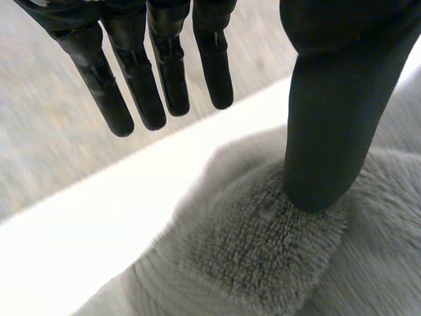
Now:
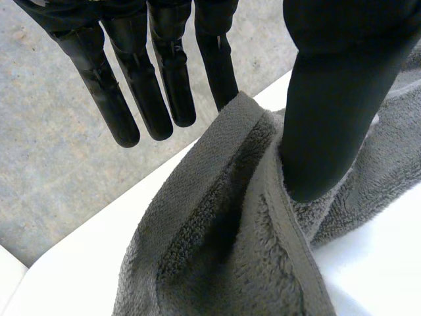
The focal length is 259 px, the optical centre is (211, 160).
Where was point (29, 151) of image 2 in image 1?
[0, 110]
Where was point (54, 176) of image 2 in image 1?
[24, 142]
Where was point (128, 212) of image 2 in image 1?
[95, 192]
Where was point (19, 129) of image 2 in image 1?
out of view
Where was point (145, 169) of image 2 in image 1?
[124, 151]
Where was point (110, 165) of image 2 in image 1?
[88, 141]
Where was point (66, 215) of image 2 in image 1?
[32, 186]
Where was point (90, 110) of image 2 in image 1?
[75, 78]
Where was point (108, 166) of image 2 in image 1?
[85, 142]
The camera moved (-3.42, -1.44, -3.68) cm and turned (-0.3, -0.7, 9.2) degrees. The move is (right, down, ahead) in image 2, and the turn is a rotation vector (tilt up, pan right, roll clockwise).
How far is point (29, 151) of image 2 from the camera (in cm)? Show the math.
Match in image 1: (0, 110)
Lens distortion: small
With the camera's turn undone = (0, 110) rotated by (0.3, 0.7, -9.2) degrees = (0, 143)
Shift in x = 0 - 29 = -29 px
Pixels from centre = 0 - 211 = -211 px
Depth = (focal length * move right - pixels from centre * move ahead) / shift = (259 * (-3.42) - (-211) * (-3.68)) / (-29) = (-885.78 - 776.48) / (-29) = -1662.26 / (-29) = 57.3 cm
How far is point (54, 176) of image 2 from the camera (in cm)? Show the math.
Match in image 1: (24, 142)
Lens distortion: small
With the camera's turn undone = (24, 142) rotated by (0.3, 0.7, -9.2) degrees = (28, 170)
Shift in x = 28 - 54 = -26 px
Pixels from centre = 28 - 211 = -183 px
Depth = (focal length * move right - pixels from centre * move ahead) / shift = (259 * (-3.42) - (-183) * (-3.68)) / (-26) = (-885.78 - 673.44) / (-26) = -1559.22 / (-26) = 60.0 cm
